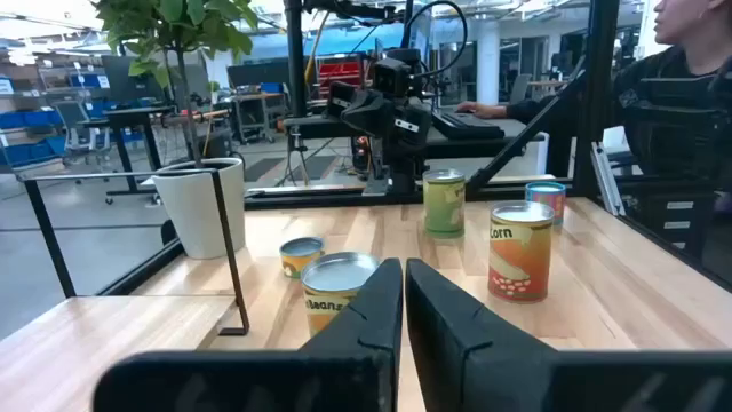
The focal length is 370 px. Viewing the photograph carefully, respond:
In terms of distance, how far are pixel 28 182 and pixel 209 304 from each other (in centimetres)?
21.6

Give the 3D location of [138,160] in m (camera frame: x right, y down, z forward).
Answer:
(-2.996, -0.634, 4.779)

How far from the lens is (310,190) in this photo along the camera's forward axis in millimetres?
868

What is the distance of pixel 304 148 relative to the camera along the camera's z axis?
1276 mm

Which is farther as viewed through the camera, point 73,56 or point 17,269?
point 73,56

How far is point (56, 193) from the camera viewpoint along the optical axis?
4673mm

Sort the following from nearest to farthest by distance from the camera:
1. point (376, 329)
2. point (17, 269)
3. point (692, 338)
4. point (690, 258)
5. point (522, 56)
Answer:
point (376, 329)
point (692, 338)
point (690, 258)
point (17, 269)
point (522, 56)

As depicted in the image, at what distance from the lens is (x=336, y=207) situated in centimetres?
78.7

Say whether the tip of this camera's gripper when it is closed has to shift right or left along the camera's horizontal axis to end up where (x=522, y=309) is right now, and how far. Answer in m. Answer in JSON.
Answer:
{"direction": "right", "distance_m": 0.157}

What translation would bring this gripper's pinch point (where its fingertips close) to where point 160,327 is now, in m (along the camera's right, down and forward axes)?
(-0.205, 0.091, 0.233)

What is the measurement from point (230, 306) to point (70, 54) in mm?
6148

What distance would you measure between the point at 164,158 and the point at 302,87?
441.9 centimetres

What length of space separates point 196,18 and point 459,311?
525 mm

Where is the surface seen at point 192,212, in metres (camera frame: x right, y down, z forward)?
(-0.263, 0.004, 0.549)

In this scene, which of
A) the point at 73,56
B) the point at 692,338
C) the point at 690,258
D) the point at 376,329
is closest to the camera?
the point at 376,329

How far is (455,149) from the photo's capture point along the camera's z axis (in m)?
1.12

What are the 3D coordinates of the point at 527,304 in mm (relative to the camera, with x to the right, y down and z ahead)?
(176, 106, 409)

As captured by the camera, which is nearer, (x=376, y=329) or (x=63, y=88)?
(x=376, y=329)

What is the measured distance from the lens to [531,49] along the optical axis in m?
3.92

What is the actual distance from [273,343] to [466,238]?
34.4cm

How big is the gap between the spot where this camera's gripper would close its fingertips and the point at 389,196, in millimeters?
675

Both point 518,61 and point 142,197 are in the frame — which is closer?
point 518,61

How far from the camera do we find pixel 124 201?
4.17 meters

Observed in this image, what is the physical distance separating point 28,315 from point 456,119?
2.60 meters

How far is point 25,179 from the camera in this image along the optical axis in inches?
14.31

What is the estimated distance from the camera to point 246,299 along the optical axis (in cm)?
46.6

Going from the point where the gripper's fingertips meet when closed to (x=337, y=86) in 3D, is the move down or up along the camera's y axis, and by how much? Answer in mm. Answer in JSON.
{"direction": "up", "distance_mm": 226}
